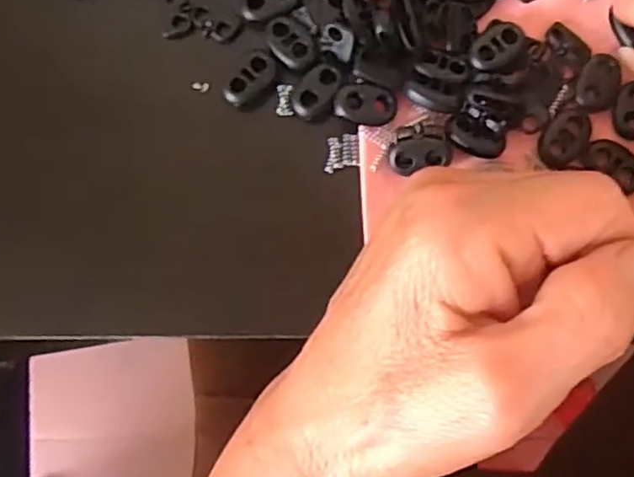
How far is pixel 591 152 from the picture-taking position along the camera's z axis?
213 millimetres

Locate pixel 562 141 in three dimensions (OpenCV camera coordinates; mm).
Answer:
(86, -34, 214)

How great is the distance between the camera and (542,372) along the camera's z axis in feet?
0.461

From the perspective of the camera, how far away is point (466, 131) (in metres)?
0.217

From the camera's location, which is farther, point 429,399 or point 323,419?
point 323,419

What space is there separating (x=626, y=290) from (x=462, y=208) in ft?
0.142

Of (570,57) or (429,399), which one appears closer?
(429,399)

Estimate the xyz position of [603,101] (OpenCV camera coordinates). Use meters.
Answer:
(0.101, -0.048, 0.215)

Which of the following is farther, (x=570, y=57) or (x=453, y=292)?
(x=570, y=57)

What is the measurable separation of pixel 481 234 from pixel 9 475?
66.5 centimetres

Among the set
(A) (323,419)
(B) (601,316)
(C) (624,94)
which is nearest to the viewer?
(B) (601,316)

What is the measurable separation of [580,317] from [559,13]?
13.3 cm

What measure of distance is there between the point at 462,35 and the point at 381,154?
0.051 metres

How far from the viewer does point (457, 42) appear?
21.8cm

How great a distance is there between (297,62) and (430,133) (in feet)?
0.182

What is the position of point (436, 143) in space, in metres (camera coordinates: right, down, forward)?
(0.041, -0.032, 0.215)

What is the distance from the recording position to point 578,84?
0.707 feet

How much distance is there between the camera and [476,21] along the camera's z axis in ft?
0.736

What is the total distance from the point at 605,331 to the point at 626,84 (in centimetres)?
11.4

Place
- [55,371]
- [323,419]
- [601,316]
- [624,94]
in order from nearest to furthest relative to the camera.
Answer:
[601,316]
[323,419]
[624,94]
[55,371]

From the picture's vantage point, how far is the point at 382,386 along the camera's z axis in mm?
158

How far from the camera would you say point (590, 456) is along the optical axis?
1.487 feet

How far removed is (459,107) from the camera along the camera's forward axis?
21.7cm
